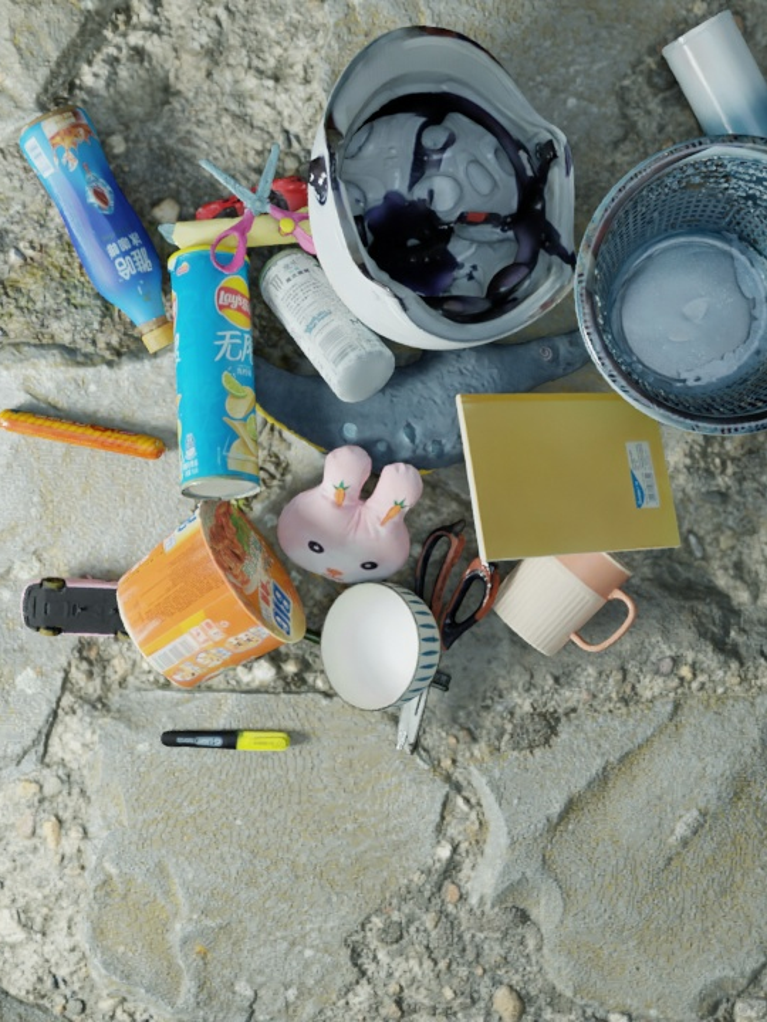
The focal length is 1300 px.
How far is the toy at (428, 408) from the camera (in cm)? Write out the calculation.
Opposite edges: (255, 393), (589, 364)
Real span ≈ 29.7 cm
Apparent span = √((589 − 255)² + (393 − 364)²) = 335 px
Depth = focal length × real span ÷ apparent span = 1300 × 29.7 ÷ 335 = 115.3 cm
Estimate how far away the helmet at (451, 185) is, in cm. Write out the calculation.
Opposite edges: (441, 28), (441, 351)
Real span ≈ 27.0 cm
Apparent span = 351 − 28 = 323 px
Depth = focal length × real span ÷ apparent span = 1300 × 27.0 ÷ 323 = 108.7 cm
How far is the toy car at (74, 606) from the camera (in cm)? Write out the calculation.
Opposite edges: (22, 606), (118, 608)
Real span ≈ 8.9 cm
Apparent span = √((118 − 22)² + (608 − 606)²) = 96 px
Depth = focal length × real span ÷ apparent span = 1300 × 8.9 ÷ 96 = 120.5 cm
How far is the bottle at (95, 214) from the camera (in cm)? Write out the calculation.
Opposite edges: (43, 114), (166, 346)
Real span ≈ 23.1 cm
Apparent span = √((166 − 43)² + (346 − 114)²) = 263 px
Depth = focal length × real span ÷ apparent span = 1300 × 23.1 ÷ 263 = 114.2 cm
